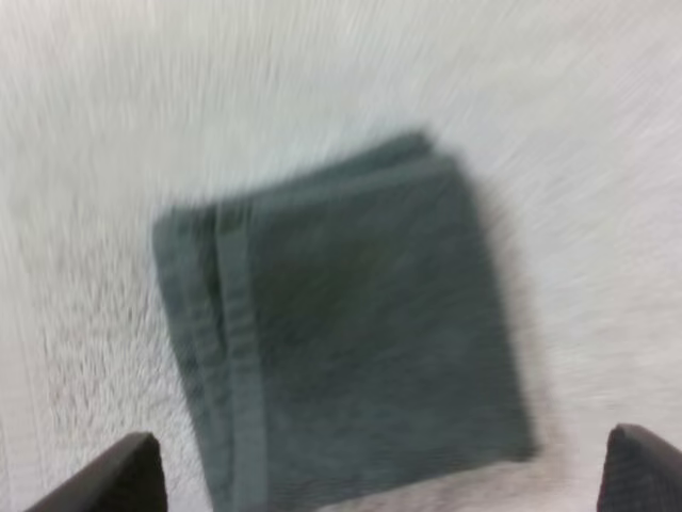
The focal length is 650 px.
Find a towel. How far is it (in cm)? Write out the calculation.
Position in the image: (335, 314)
Edges: (179, 368), (496, 289)
Apparent size = √((496 - 179)² + (368 - 289)²) = 327 px
Physical size ≈ 15.1 cm
Depth = focal length · physical size / apparent size = 650 · 15.1 / 327 = 30.0 cm
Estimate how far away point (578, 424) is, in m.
0.311
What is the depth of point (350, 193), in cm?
29.3
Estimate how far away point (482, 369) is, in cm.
29.5
